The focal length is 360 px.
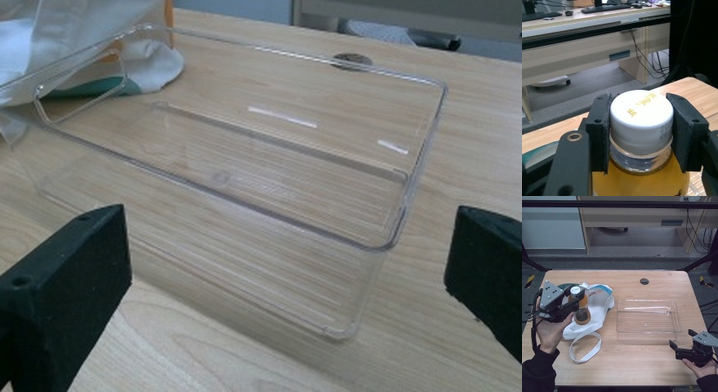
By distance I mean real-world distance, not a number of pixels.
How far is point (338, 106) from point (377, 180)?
0.113 m

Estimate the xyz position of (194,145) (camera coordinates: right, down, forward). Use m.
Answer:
(-0.059, -0.044, 0.313)

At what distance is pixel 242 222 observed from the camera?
0.247 m

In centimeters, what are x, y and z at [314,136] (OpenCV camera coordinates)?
(4.8, -5.4, 32.1)

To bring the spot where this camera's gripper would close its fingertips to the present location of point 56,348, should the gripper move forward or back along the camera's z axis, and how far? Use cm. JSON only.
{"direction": "back", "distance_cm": 5.2}

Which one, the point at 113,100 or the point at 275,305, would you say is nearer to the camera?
the point at 275,305

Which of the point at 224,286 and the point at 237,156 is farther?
the point at 237,156

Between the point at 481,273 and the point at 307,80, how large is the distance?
0.352 m

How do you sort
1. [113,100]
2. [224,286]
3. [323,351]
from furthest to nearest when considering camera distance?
[113,100], [224,286], [323,351]

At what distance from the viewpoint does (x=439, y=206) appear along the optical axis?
258 millimetres

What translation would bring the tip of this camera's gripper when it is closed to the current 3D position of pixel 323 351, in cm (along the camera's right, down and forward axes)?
(2.5, 7.4, 7.0)

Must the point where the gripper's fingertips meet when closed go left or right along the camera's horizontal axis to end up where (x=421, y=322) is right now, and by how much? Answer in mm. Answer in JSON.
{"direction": "right", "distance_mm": 81}

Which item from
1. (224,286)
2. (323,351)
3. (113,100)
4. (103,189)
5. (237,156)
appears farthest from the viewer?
(113,100)

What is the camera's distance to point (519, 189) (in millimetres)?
271

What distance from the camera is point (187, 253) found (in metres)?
0.228

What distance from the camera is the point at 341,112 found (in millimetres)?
352

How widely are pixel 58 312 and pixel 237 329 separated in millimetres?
143

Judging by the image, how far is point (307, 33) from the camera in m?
0.511

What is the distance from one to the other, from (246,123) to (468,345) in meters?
0.245

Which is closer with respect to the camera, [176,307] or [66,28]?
[176,307]

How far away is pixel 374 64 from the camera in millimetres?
432

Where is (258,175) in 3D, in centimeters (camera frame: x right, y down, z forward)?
(-0.2, -1.6, 28.4)

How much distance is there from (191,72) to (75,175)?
0.664 ft

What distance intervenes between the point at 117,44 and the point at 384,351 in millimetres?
344

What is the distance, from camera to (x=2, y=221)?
0.249 m

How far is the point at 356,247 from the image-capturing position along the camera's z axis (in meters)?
0.134

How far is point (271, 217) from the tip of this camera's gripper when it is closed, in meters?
0.049
